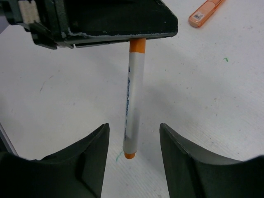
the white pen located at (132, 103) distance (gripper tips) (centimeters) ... 2.6
